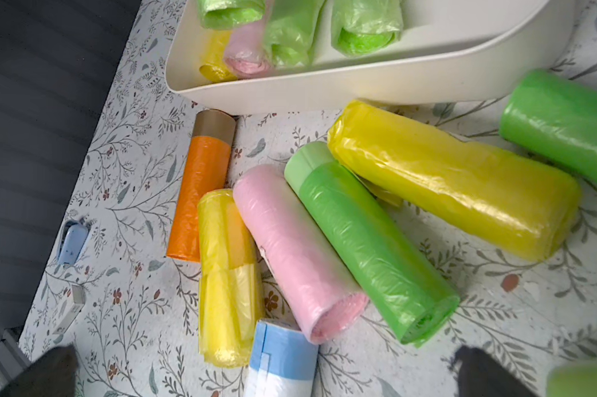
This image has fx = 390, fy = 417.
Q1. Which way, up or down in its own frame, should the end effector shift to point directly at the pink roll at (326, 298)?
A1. down

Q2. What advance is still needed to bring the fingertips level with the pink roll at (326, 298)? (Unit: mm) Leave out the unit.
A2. 118

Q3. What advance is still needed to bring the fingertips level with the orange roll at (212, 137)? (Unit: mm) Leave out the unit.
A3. 304

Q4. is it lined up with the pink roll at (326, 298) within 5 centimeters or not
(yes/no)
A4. no

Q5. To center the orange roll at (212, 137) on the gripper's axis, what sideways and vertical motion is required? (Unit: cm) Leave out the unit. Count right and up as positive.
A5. -6.3, -8.0

